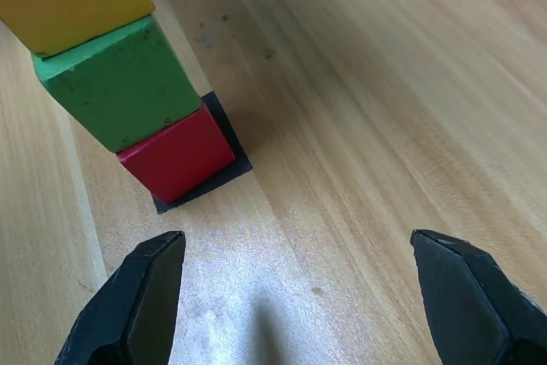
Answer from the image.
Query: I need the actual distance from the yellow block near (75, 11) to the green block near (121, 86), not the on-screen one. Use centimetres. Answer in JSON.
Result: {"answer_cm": 2.4}
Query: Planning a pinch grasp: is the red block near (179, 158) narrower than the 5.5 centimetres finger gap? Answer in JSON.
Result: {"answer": true}
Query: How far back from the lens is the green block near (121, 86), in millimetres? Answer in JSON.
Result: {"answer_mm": 130}
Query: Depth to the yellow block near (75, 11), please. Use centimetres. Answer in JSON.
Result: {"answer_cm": 11.3}
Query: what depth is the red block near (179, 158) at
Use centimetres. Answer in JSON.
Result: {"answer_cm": 16.7}
